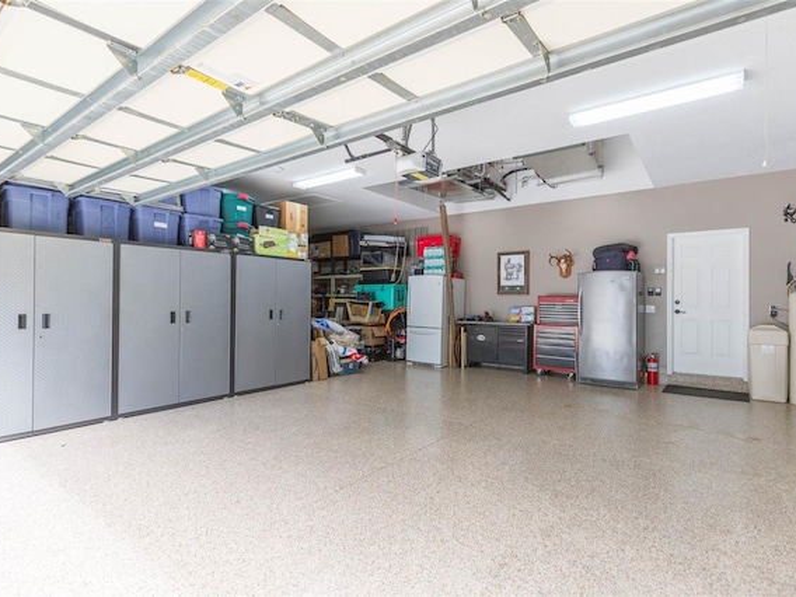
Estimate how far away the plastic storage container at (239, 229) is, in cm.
563.7
